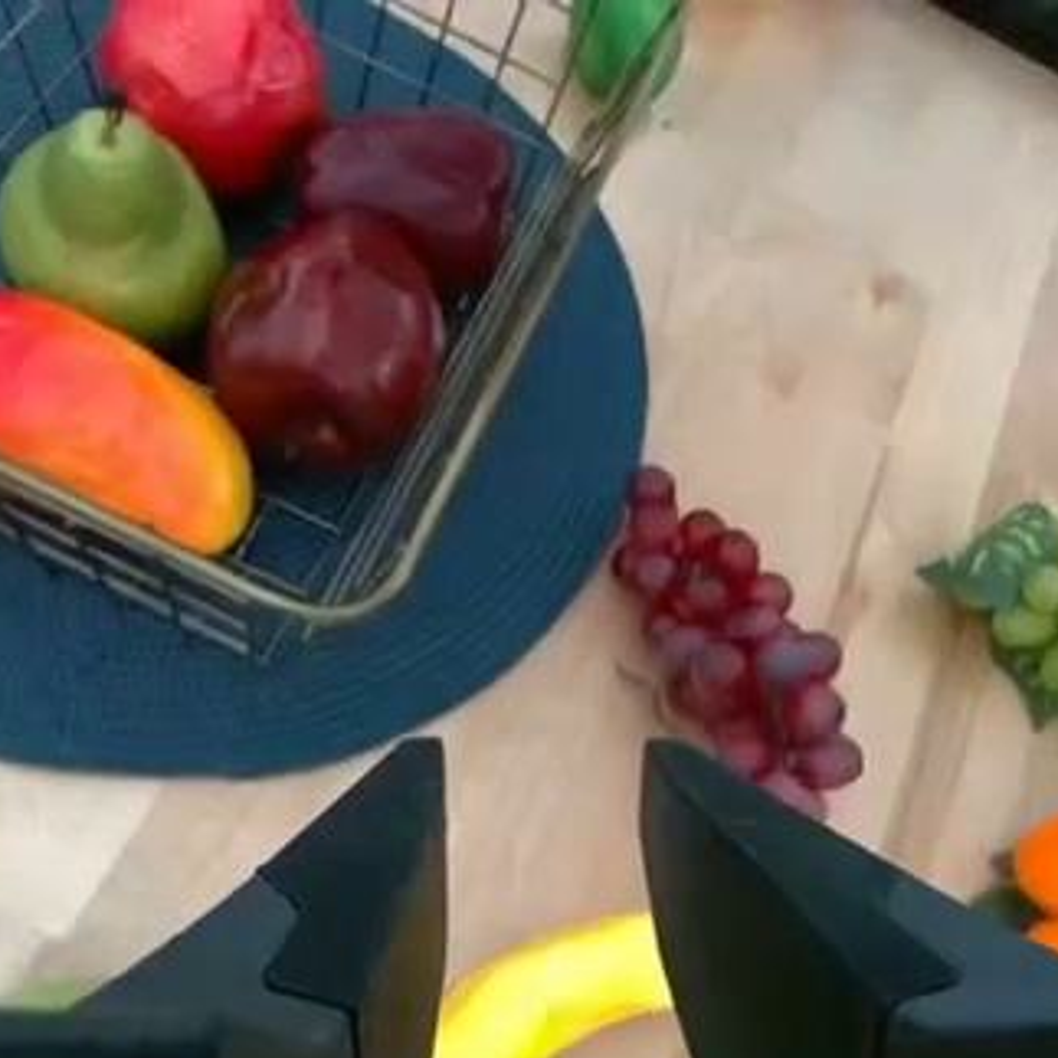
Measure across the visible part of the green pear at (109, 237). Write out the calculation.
Real size ≈ 6.1 cm
Opposite edges: (78, 309), (155, 132)
Apparent size = √((155 - 78)² + (309 - 132)²) = 193 px
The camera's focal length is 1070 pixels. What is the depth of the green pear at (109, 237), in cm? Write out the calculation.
Depth = focal length · real size / apparent size = 1070 · 6.1 / 193 = 33.8 cm
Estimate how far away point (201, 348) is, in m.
0.383
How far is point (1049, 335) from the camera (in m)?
0.507
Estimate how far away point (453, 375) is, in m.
0.417
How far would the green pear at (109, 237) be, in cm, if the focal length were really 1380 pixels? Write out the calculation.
Depth = focal length · real size / apparent size = 1380 · 6.1 / 193 = 43.6 cm
